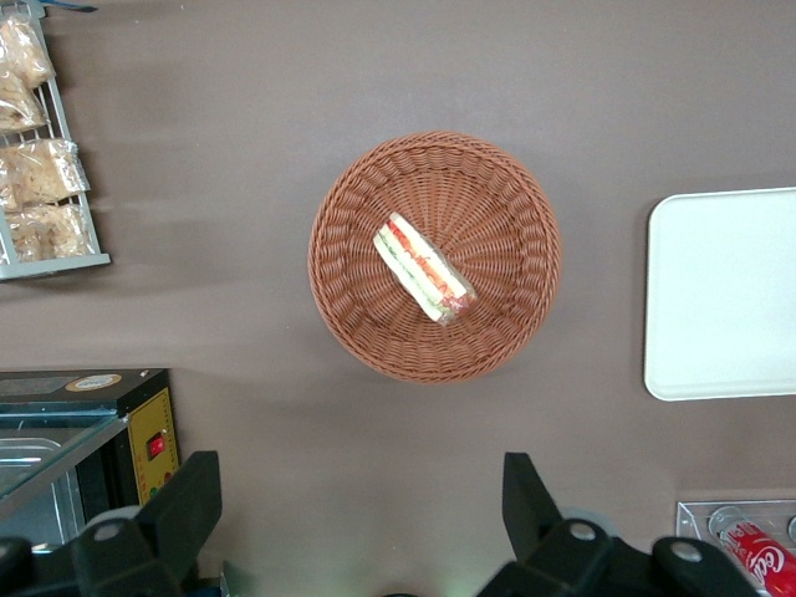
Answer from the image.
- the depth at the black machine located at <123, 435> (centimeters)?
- 55.0 cm
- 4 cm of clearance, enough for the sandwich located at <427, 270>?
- nope
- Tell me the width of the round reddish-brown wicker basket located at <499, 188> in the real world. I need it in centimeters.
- 29.3 cm
